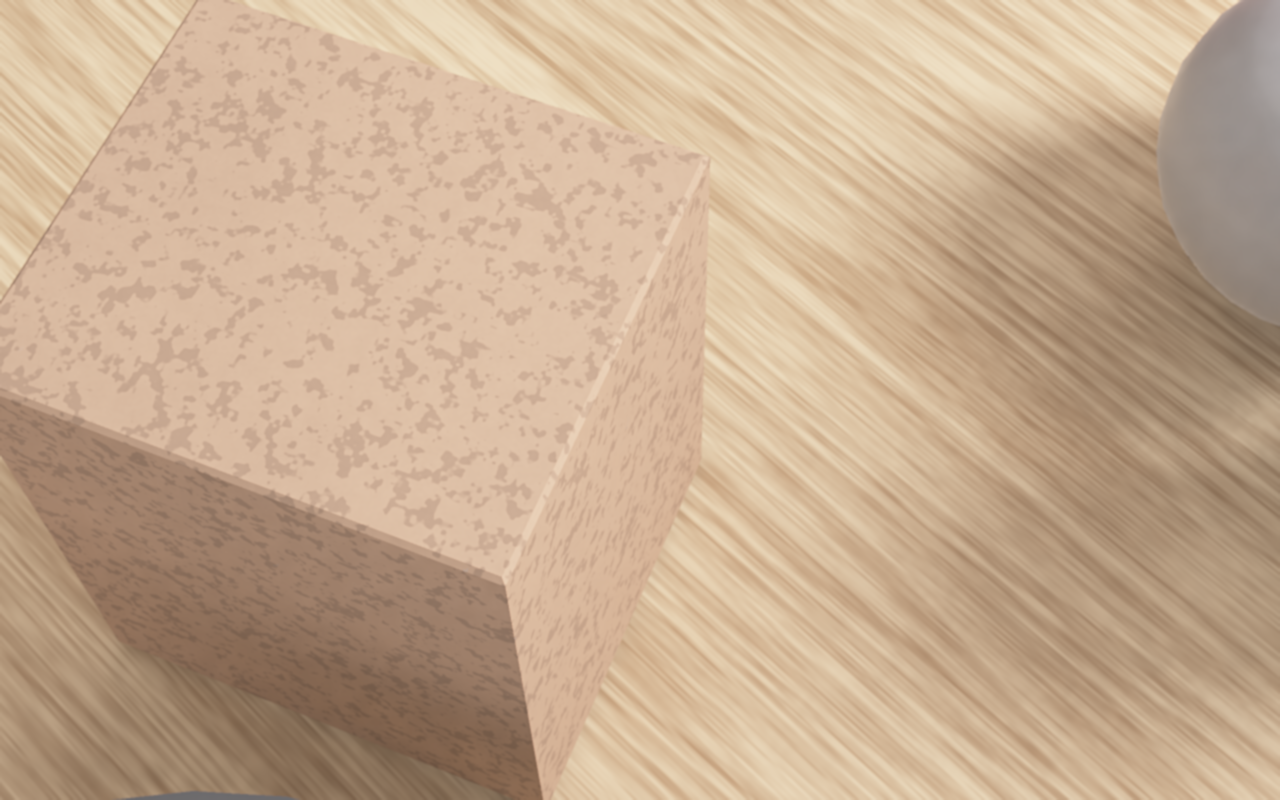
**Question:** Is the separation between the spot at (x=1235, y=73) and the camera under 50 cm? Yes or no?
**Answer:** yes

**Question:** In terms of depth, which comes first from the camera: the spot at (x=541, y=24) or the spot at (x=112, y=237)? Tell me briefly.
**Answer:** Should be the spot at (x=112, y=237).

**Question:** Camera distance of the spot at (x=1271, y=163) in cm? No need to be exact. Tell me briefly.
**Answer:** 34 cm or so.

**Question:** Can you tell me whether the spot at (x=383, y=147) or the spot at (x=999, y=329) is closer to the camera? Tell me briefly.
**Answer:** Looks like the spot at (x=383, y=147).

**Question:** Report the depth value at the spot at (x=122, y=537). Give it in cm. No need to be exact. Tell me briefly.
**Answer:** Somewhere near 30 cm.

